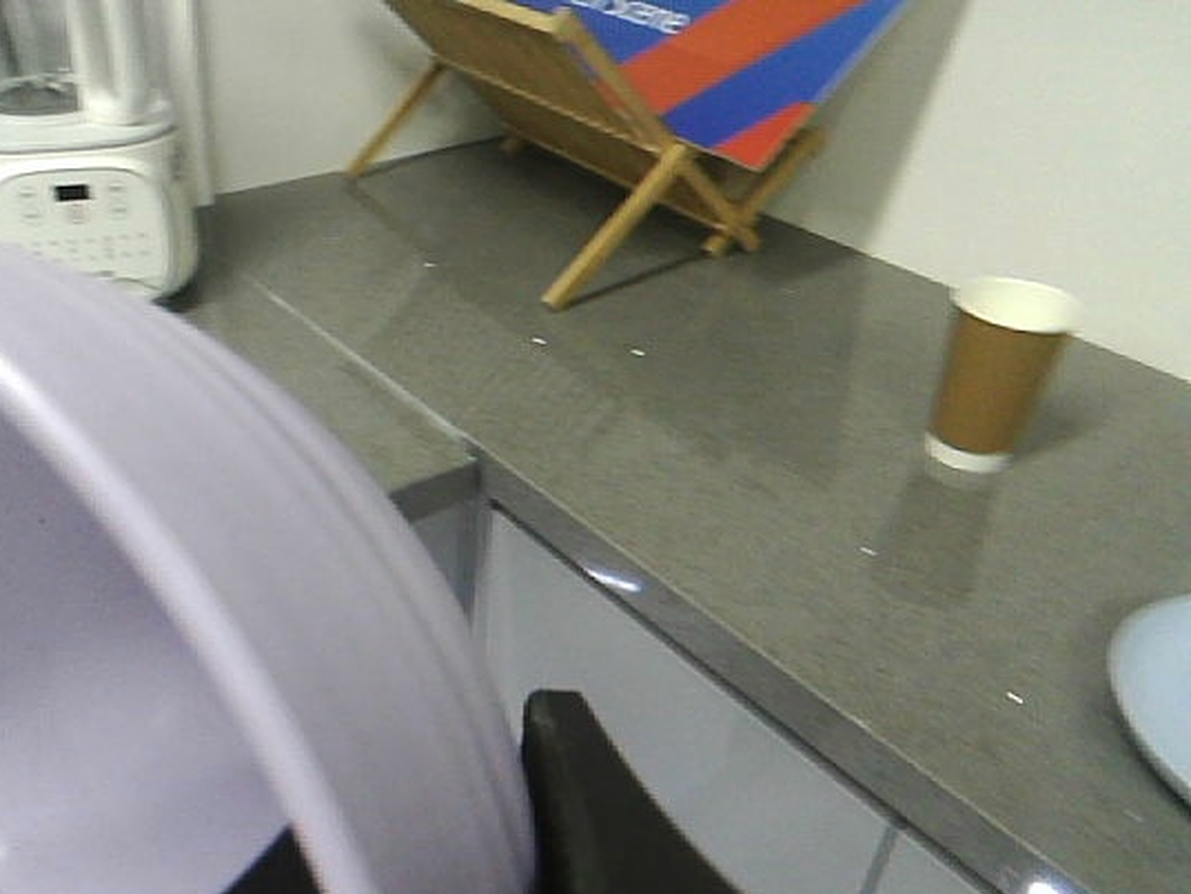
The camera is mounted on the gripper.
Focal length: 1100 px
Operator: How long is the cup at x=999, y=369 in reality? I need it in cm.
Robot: 14.9 centimetres.
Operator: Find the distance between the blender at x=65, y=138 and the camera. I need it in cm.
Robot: 94.9 centimetres.
